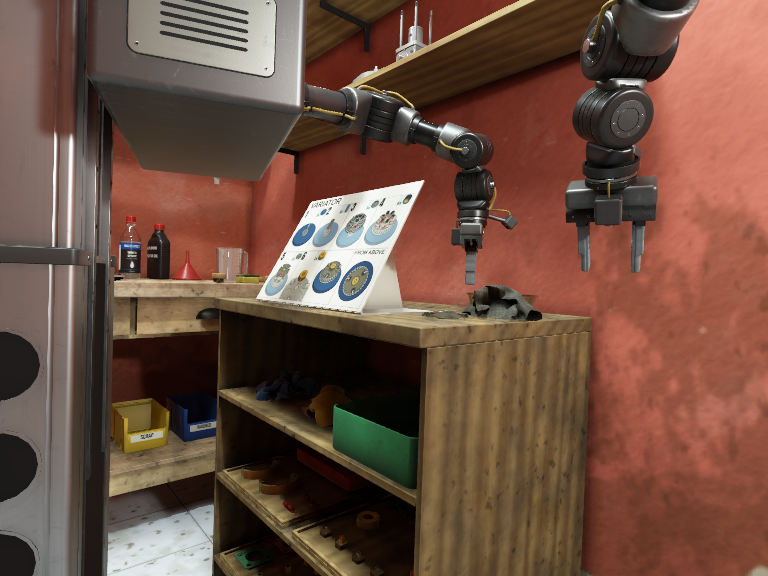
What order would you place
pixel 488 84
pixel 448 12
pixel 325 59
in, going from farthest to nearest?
pixel 325 59 > pixel 448 12 > pixel 488 84

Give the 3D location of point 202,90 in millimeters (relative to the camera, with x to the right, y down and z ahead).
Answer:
(-155, -169, 396)

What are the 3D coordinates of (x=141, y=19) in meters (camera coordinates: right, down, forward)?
(-0.197, -0.218, 0.376)

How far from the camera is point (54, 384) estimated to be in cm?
42.4

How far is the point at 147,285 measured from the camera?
145.7 centimetres

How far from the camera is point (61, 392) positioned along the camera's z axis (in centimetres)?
42.7

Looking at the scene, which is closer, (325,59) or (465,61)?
(465,61)

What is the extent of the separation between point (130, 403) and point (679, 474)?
5.948ft

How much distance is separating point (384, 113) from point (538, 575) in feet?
3.249

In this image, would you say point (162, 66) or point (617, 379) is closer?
point (162, 66)

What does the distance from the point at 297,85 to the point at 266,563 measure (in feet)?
4.014

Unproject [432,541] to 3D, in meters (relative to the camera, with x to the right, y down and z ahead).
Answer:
(0.072, 0.374, 0.682)

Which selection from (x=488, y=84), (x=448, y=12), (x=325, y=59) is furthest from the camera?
(x=325, y=59)

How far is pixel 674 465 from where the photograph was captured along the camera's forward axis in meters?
0.869

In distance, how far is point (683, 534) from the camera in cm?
85.6

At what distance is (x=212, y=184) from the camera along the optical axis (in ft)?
7.066

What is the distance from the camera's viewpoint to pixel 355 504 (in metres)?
1.104

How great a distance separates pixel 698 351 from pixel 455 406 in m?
0.488

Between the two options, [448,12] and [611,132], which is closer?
[611,132]

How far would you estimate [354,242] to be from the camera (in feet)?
3.186

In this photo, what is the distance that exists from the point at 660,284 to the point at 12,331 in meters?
0.989

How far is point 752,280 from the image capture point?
78.4cm

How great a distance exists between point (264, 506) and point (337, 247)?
23.97 inches
